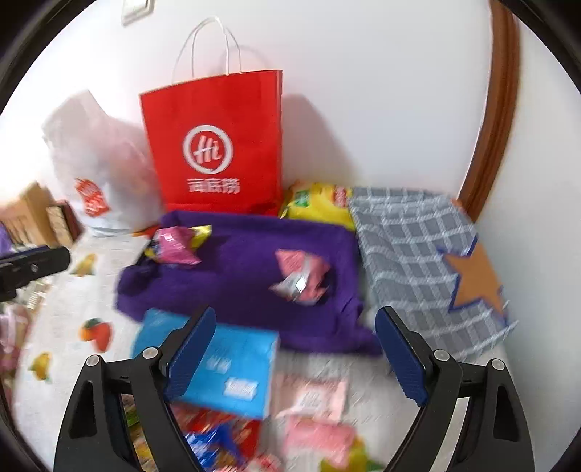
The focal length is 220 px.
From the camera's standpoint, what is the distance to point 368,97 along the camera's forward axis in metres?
0.34

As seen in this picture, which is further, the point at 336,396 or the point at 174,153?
the point at 174,153

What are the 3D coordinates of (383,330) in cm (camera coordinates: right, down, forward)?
(4.3, 4.1, 9.8)

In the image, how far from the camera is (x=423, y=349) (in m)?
0.07

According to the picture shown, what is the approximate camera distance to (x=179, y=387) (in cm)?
6.2

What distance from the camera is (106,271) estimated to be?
0.30 m

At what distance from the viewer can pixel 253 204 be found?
0.37m

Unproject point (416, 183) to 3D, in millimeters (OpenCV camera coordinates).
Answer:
(287, -150, 458)

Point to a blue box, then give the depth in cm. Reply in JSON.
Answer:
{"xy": [225, 367], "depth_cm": 17.4}

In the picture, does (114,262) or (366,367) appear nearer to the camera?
(366,367)

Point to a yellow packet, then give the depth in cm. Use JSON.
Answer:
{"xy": [320, 203], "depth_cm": 39.9}

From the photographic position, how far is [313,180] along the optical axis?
465 mm

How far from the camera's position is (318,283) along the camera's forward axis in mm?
276

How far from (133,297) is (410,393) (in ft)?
1.12

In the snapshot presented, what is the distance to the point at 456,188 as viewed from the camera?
1.487 ft

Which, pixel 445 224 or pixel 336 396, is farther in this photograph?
pixel 445 224

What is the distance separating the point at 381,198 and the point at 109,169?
1.657 ft

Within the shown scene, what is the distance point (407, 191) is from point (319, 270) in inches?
10.67

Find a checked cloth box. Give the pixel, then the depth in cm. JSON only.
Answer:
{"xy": [417, 254], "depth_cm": 33.4}

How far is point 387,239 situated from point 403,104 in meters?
0.28
